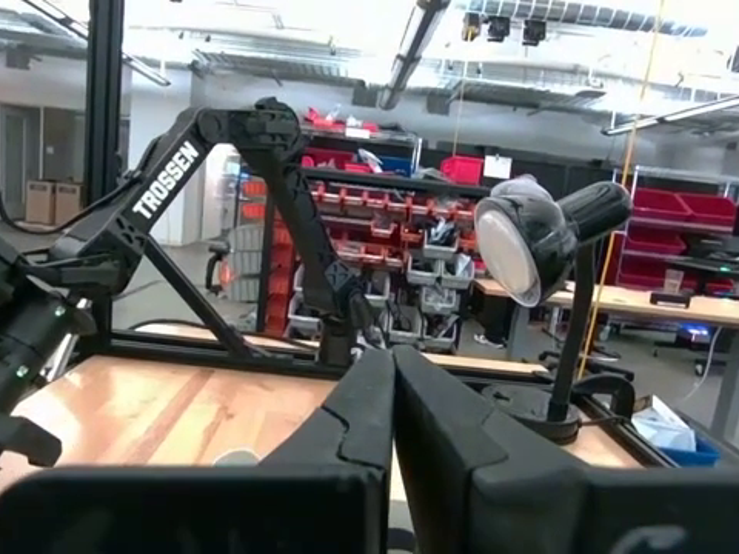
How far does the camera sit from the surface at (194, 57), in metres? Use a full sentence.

From where the picture was taken, the surface at (194, 57) is about 4.856 m away.

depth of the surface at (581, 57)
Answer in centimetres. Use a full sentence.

The surface at (581, 57) sits 442.2 cm from the camera.

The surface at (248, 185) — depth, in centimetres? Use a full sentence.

Looking through the camera, the surface at (248, 185) is about 284.6 cm away.

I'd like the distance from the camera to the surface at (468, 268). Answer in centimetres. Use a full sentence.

In camera coordinates, the surface at (468, 268) has a depth of 237.6 cm.

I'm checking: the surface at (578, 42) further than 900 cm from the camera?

no

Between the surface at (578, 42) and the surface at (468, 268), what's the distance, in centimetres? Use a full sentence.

The distance from the surface at (578, 42) to the surface at (468, 268) is 300.1 cm.

